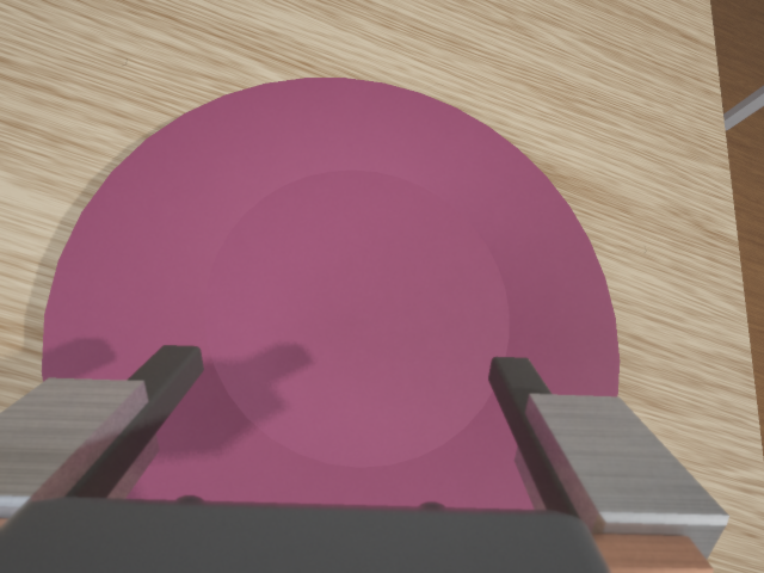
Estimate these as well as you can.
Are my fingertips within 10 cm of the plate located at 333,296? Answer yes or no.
yes
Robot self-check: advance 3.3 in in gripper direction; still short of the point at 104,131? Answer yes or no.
yes
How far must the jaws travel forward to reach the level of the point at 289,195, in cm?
10.0 cm forward.
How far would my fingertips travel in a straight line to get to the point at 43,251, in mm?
156 mm, roughly.
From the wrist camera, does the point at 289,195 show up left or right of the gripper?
Easy: left.
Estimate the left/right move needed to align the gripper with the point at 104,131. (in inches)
Close to 5.2 in left.
